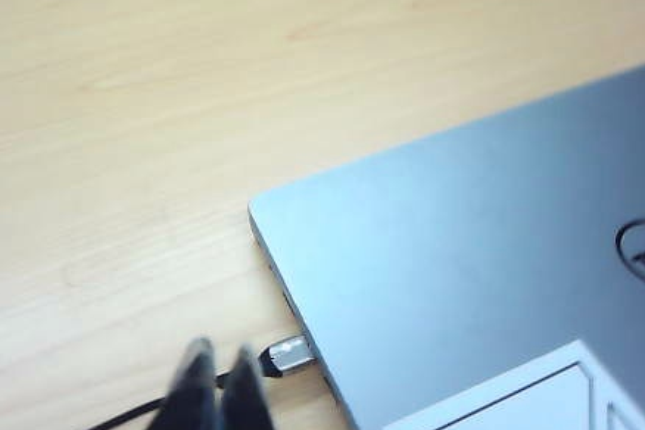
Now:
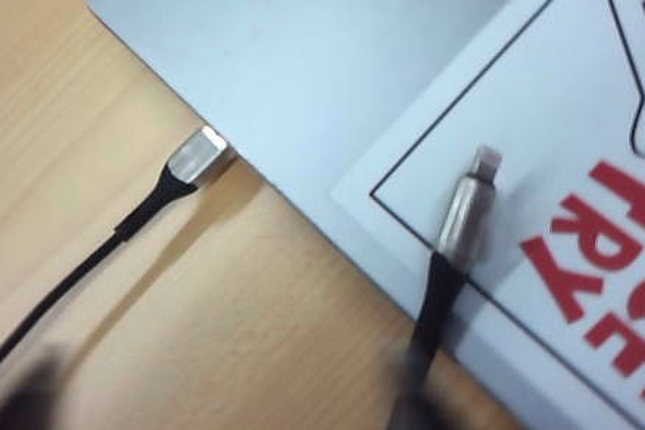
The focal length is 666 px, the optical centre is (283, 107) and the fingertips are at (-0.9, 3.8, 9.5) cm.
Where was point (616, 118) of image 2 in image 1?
out of view
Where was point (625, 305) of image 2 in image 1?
out of view
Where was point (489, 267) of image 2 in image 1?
out of view
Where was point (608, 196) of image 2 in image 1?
out of view
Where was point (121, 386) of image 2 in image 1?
out of view
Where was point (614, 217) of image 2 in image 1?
out of view
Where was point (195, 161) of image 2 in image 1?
[288, 357]
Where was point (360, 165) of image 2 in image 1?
[407, 420]
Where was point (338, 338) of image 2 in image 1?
out of view
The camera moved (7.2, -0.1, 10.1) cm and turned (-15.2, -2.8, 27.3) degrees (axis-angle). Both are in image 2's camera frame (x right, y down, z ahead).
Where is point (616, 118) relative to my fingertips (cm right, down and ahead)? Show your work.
Match in image 1: out of view, so can't triangulate
Depth by eye ≈ 14.6 cm
Right of the camera = (x - centre x) * depth / focal length = (616 - 283) * 14.6 / 666 = 7.3 cm
Down from the camera = (y - centre y) * depth / focal length = (118 - 107) * 14.6 / 666 = 0.2 cm
From the fingertips = (right, down, depth) - fingertips = (7.3, 0.2, 14.6) - (-0.9, 3.8, 9.5) = (8.2, -3.6, 5.1) cm
Would closing now pinch that exact spot? no
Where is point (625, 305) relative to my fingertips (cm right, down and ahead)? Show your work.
Match in image 1: out of view, so can't triangulate
Depth by eye ≈ 12.8 cm
Right of the camera = (x - centre x) * depth / focal length = (625 - 283) * 12.8 / 666 = 6.6 cm
Down from the camera = (y - centre y) * depth / focal length = (305 - 107) * 12.8 / 666 = 3.8 cm
From the fingertips = (right, down, depth) - fingertips = (6.6, 3.8, 12.8) - (-0.9, 3.8, 9.5) = (7.5, 0.0, 3.3) cm
Would closing now pinch that exact spot? no
